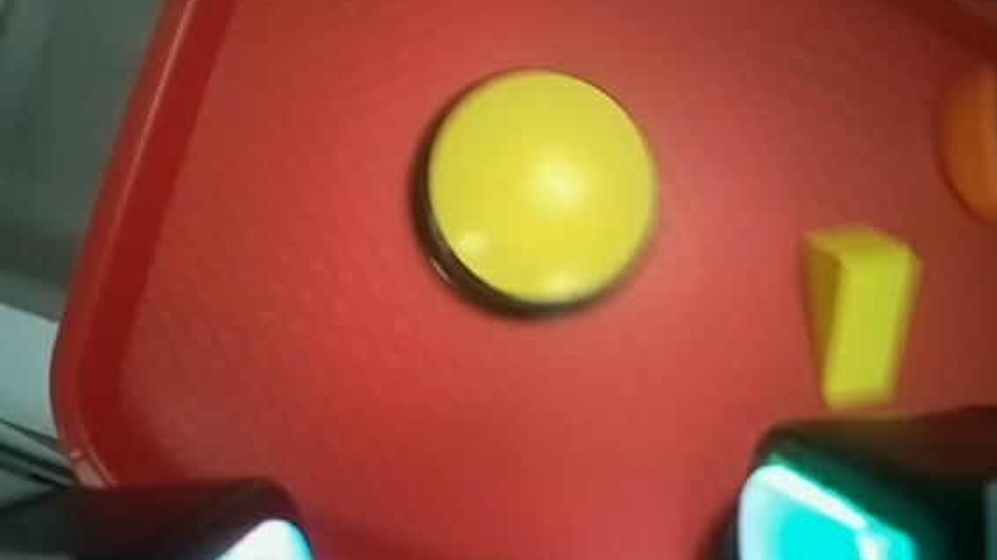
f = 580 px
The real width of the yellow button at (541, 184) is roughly 75 millimeters.
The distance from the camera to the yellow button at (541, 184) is 181 millimeters.
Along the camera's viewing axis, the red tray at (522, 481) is 218 millimeters out.
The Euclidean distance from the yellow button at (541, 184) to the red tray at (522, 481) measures 110 millimeters.
